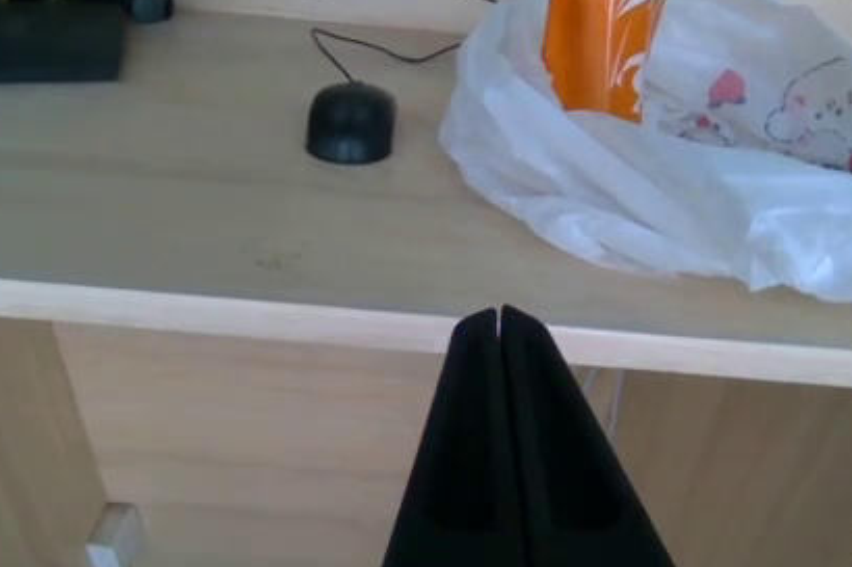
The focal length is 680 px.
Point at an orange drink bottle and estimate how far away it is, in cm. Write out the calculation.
Location: (605, 5)
Endpoints: (548, 27), (648, 45)
Span in pixels = √((648 − 548)² + (45 − 27)²) = 102 px
Physical span ≈ 5.1 cm
Distance from the camera = focal length × physical span / span in pixels = 680 × 5.1 / 102 = 34.0 cm
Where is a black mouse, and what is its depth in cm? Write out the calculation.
Location: (352, 117)
Endpoints: (308, 122), (393, 122)
Span in pixels = 393 − 308 = 85 px
Physical span ≈ 4.8 cm
Distance from the camera = focal length × physical span / span in pixels = 680 × 4.8 / 85 = 38.4 cm
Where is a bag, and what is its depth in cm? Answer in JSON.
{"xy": [763, 187], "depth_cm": 23.8}
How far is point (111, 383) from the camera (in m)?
0.864
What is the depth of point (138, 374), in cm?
85.4
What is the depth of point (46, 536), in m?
0.848
